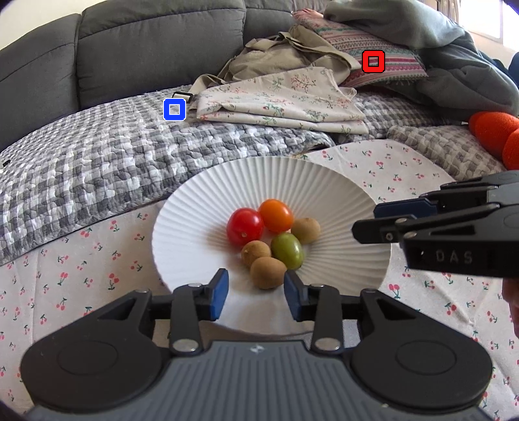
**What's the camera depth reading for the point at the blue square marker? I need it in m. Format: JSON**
{"estimate_m": 0.419}

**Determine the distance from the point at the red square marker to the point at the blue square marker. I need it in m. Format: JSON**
{"estimate_m": 0.489}

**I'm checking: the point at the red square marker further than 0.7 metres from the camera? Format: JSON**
{"estimate": false}

